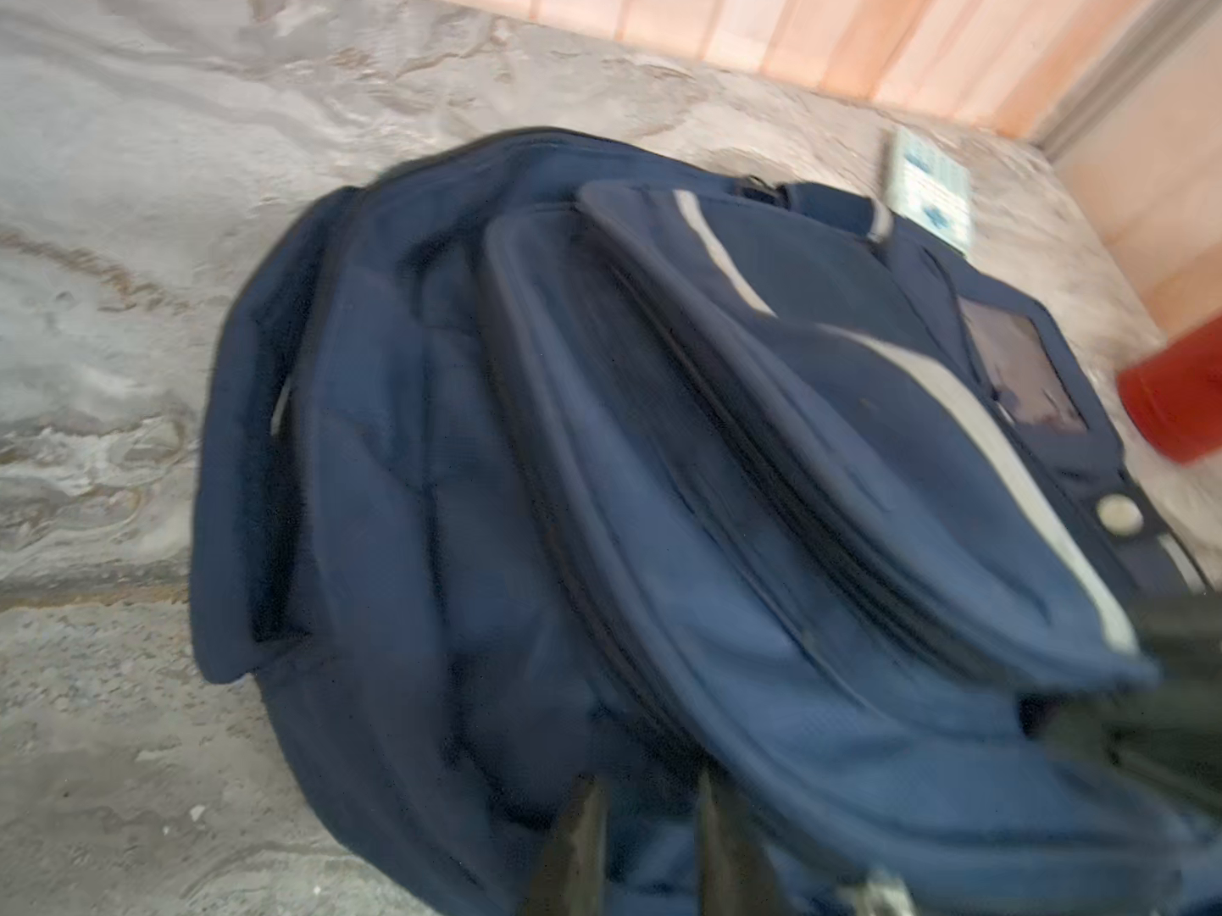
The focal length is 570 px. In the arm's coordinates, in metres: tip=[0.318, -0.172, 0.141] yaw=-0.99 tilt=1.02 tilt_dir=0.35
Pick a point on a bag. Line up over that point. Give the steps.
Bag: at (663, 479)
Going straight down, the gripper lands at: (625, 802)
Gap right in the picture ≈ 0.001 m
Gap up in the picture ≈ 0.053 m
Picture right, in the arm's axes = (cos(yaw), sin(yaw)) = (cos(-0.99), sin(-0.99)) = (0.549, -0.836)
Picture up, in the arm's axes = (-sin(yaw), cos(yaw)) = (0.836, 0.549)
Move = gap right * picture right + gap up * picture up = 0.001 * (0.549, -0.836) + 0.053 * (0.836, 0.549) = (0.045, 0.028) m
Target = tip + move = (0.318, -0.172) + (0.045, 0.028) = (0.363, -0.144) m
Length of the move = sqrt(0.045^2 + 0.028^2) = 0.053 m
Lined up before moving (within 0.02 m)? 0.053 >= 0.02, so no
